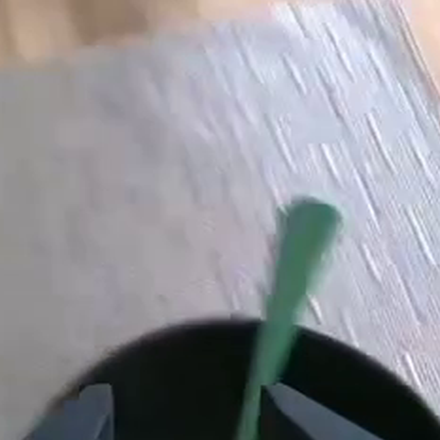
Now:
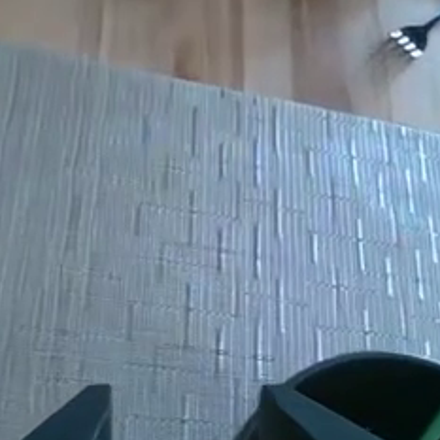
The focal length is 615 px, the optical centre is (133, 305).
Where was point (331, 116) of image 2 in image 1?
[128, 46]
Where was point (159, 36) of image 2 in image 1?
out of view
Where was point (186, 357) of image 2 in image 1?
[26, 383]
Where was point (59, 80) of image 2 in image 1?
out of view
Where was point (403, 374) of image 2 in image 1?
[198, 348]
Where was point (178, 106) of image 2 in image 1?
out of view
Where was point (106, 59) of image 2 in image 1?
out of view
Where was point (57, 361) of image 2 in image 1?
out of view
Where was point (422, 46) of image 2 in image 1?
out of view
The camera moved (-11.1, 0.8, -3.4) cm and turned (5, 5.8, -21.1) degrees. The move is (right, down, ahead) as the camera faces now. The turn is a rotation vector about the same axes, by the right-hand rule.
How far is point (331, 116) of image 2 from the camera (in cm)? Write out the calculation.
Match in image 1: (128, 46)
Lens distortion: small
Without the rotation = (128, 46) rotated by (-5, -5.8, 21.1) degrees = (149, 110)
Parallax in x = 149 - 331 = -182 px
Pixels from centre = 149 - 133 = 16 px
Depth = (focal length × move right - pixels from centre × move ahead) / parallax = (615 × (-11.1) - 16 × (-3.4)) / (-182) = (-6826.5 - (-54.4)) / (-182) = -6772.1 / (-182) = 37.2 cm
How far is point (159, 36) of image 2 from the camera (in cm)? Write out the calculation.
Match in image 1: out of view, so can't triangulate
Depth ≈ 36.0 cm
